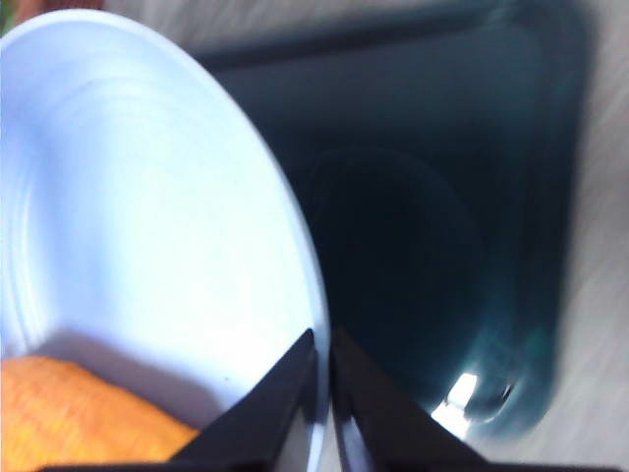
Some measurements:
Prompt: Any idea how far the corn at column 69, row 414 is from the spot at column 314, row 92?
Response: 6.4 inches

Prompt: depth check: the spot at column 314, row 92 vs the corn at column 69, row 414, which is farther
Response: the spot at column 314, row 92

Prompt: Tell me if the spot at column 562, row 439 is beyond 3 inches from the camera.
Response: yes

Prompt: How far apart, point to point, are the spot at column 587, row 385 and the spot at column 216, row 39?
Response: 9.4 inches

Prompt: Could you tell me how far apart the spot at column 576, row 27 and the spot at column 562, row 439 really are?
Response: 5.5 inches

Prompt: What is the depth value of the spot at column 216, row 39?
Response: 9.8 inches

